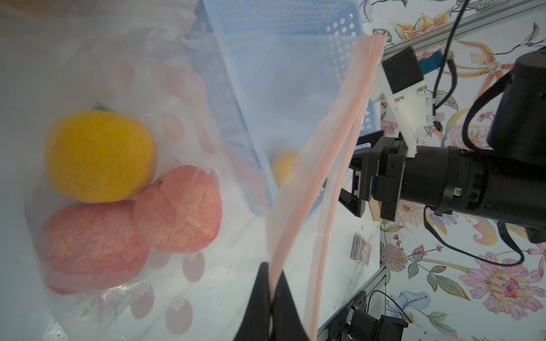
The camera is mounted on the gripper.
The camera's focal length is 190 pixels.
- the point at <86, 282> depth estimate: 138 mm.
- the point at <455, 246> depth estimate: 586 mm.
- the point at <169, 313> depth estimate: 205 mm.
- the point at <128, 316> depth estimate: 178 mm.
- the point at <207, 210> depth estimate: 151 mm.
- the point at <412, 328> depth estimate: 654 mm.
